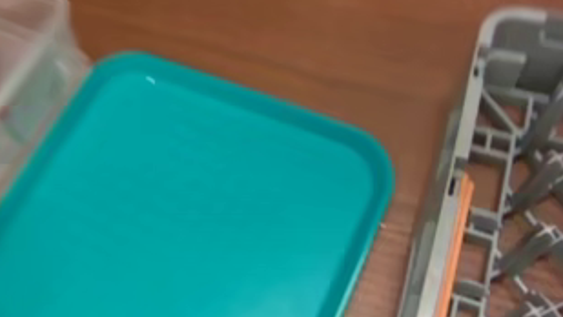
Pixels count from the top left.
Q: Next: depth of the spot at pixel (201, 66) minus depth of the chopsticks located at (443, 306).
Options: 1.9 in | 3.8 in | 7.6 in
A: 7.6 in
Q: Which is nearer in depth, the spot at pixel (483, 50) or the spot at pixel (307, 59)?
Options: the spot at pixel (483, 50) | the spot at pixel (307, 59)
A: the spot at pixel (483, 50)
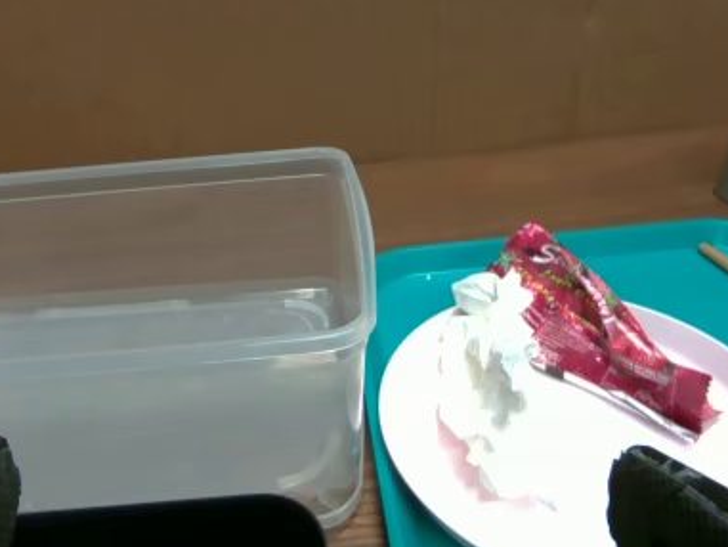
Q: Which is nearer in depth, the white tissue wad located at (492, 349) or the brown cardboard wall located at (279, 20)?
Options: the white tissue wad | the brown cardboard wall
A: the white tissue wad
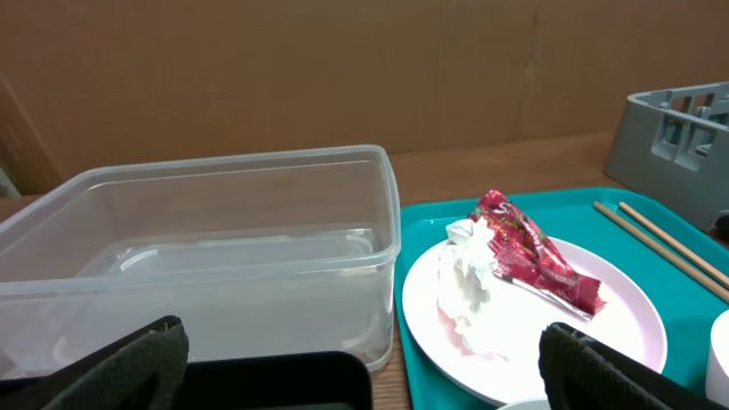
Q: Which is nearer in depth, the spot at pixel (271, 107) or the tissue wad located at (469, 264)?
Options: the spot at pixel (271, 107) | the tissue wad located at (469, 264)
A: the tissue wad located at (469, 264)
